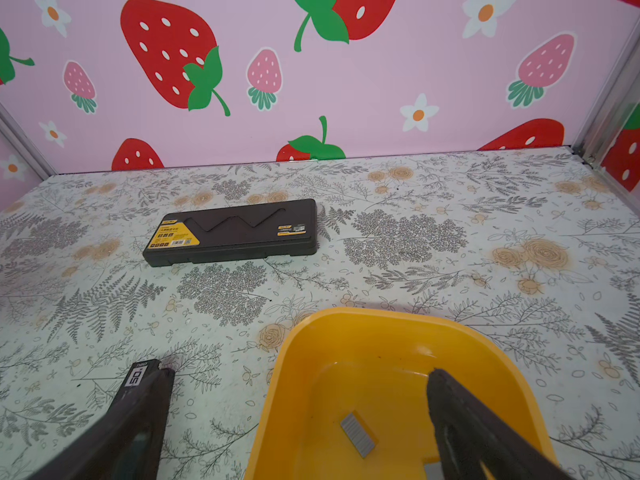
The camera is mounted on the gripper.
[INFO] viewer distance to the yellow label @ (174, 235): 37.7 centimeters.
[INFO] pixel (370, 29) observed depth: 42.1 centimeters.
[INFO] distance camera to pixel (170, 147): 59.1 centimeters.
